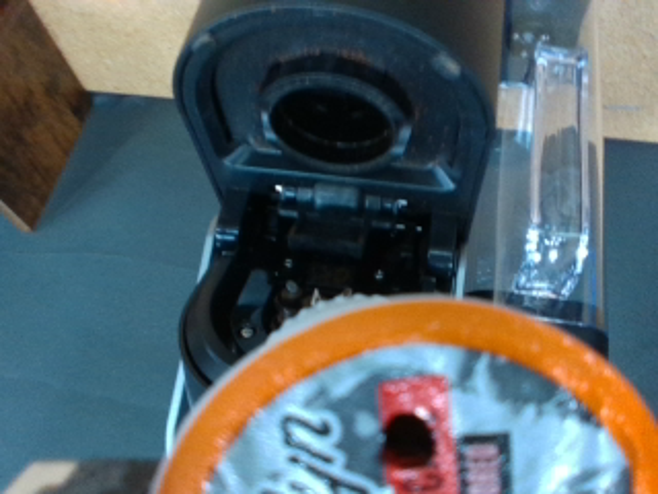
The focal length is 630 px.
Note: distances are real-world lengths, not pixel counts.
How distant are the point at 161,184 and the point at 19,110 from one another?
0.474 feet

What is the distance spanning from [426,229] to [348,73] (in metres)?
0.093

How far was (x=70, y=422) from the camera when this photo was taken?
517mm

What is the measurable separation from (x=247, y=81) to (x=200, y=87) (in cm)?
1.7

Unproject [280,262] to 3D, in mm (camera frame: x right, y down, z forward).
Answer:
(-27, 8, 289)

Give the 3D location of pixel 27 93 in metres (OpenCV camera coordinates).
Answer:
(-0.299, -0.146, 0.607)

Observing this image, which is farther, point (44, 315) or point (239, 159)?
point (44, 315)

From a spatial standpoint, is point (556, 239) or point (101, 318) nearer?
point (556, 239)

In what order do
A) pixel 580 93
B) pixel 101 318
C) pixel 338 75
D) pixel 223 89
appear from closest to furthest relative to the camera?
1. pixel 338 75
2. pixel 223 89
3. pixel 580 93
4. pixel 101 318

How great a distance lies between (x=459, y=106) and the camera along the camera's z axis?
0.218 m

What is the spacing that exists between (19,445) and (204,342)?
37.1 cm

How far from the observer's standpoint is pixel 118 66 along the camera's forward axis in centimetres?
65.5

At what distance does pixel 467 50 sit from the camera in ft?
0.664

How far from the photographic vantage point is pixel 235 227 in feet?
0.922

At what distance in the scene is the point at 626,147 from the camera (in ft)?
2.030

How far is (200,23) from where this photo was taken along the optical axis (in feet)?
0.686

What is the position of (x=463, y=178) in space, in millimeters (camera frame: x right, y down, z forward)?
(50, -27, 252)

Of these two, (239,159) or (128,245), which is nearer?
(239,159)

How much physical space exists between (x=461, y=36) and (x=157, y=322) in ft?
1.415

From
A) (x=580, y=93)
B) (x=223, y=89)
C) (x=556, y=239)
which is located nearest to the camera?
(x=223, y=89)

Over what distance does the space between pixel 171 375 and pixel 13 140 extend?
0.894 ft

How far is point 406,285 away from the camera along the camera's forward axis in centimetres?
28.0

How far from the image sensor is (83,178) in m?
0.651
